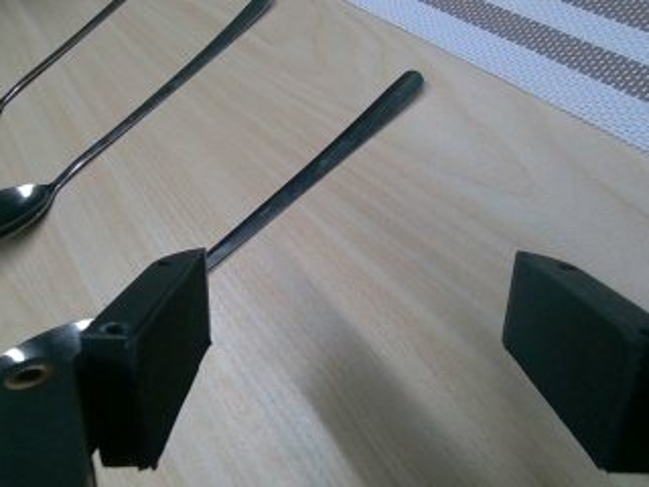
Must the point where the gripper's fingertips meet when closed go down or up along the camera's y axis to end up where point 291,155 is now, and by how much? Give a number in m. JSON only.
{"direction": "up", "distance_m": 0.039}

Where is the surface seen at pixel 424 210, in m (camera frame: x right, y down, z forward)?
(0.031, -0.010, 0.139)

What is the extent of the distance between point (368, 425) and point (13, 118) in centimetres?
24.7

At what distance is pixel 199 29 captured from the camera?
0.707ft

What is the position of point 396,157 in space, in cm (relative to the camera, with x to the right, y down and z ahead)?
(2.4, -2.9, 15.0)

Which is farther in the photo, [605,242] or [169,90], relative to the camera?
[169,90]

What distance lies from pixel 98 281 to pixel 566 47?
187 millimetres

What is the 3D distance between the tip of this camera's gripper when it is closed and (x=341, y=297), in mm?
25

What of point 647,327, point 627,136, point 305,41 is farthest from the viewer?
point 305,41

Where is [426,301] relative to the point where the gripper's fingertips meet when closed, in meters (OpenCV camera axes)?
(0.023, 0.010, 0.014)

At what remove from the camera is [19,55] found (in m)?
0.262

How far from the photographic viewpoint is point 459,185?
13.9 cm

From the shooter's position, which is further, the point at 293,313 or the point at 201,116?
the point at 201,116

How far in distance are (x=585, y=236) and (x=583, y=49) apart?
6.7 cm

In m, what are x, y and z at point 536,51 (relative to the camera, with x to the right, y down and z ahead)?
(0.072, -0.065, 0.150)

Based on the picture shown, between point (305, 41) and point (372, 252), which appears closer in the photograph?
point (372, 252)

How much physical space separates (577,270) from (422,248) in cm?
5.4

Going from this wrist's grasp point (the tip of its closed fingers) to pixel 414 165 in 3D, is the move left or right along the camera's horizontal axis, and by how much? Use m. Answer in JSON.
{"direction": "right", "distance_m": 0.024}

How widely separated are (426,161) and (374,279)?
0.044 metres

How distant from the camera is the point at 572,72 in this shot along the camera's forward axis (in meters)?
0.143

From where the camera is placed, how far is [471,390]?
114 millimetres

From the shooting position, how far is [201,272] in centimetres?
9.3

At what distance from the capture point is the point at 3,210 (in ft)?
0.614

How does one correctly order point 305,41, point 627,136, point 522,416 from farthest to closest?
1. point 305,41
2. point 627,136
3. point 522,416

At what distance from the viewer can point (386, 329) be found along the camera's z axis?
127 millimetres

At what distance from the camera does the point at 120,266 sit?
0.168m
